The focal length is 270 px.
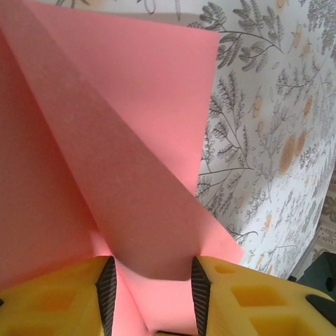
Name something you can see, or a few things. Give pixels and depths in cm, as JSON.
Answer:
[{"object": "tablecloth", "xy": [258, 140], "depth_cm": 19.5}]

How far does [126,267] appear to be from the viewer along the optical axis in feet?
0.328

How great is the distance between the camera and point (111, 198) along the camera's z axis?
0.083m

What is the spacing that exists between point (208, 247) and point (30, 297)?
61mm

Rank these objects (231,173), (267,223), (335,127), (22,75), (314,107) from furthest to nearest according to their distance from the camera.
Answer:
(335,127), (314,107), (267,223), (231,173), (22,75)

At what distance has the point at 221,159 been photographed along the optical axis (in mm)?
157

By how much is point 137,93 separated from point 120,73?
10mm

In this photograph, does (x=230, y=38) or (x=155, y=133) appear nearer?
(x=155, y=133)

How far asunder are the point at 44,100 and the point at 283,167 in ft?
0.794

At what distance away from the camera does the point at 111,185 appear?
0.266ft

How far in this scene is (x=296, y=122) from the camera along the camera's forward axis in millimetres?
259

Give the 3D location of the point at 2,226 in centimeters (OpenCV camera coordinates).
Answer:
(-4.3, 1.5, 6.8)

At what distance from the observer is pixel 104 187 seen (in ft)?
0.265

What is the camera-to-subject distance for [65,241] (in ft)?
0.278

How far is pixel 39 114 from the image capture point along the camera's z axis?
2.66 inches

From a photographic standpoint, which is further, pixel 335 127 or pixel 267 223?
pixel 335 127

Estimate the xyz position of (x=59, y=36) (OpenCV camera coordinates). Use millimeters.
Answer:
(-27, -33, 67)
